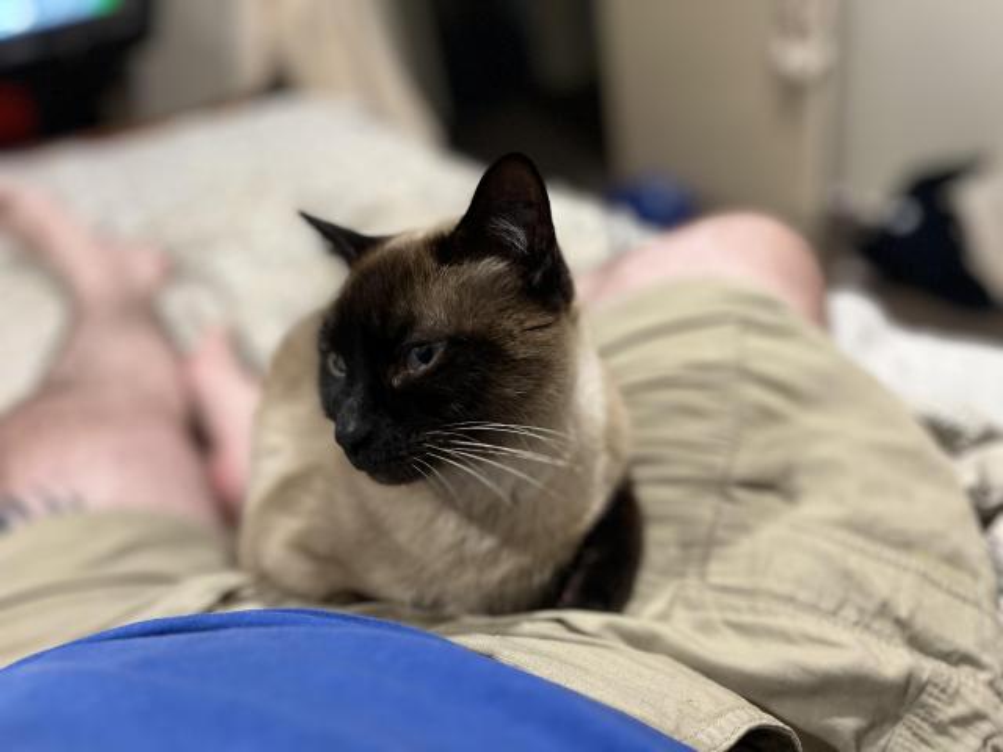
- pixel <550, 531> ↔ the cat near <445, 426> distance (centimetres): 7.5
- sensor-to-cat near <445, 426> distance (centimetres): 54.3
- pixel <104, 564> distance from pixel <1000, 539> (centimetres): 42.0
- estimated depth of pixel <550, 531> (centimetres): 58.4
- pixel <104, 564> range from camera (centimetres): 66.9
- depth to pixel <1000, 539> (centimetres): 61.7
